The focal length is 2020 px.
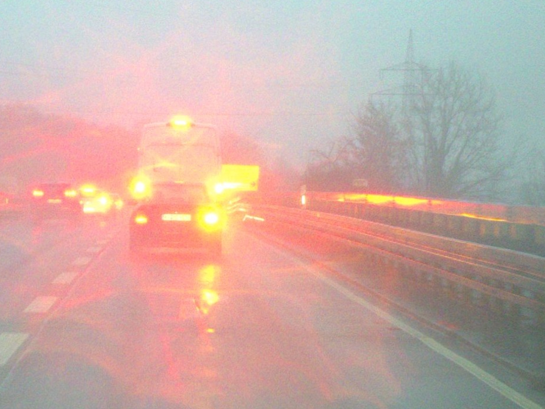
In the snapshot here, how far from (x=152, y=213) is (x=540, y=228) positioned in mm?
15422

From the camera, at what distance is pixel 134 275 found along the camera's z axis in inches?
1390

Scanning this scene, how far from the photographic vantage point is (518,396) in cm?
1410

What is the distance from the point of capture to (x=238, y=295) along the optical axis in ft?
116

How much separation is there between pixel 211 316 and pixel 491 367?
19316 millimetres

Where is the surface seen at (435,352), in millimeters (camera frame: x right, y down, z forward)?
(1417, 1278, 17675)

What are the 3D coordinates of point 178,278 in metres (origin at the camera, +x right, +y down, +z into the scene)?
(-1.65, 1.29, 35.37)

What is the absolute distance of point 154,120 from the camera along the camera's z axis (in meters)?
45.1

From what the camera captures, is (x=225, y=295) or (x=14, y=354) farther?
(x=225, y=295)

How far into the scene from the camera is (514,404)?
45.4 feet

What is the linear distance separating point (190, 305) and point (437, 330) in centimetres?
1601

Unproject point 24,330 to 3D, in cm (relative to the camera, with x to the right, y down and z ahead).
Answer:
(-231, 117, 1875)

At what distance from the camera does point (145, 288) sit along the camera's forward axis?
3519 cm

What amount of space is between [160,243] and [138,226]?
475mm

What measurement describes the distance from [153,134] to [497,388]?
31102 mm

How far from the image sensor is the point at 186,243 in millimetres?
35315

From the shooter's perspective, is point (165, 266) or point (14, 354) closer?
point (14, 354)

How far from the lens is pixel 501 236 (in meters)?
22.3

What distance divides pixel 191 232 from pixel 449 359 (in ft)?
60.1

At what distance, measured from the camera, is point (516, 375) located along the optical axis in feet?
49.9
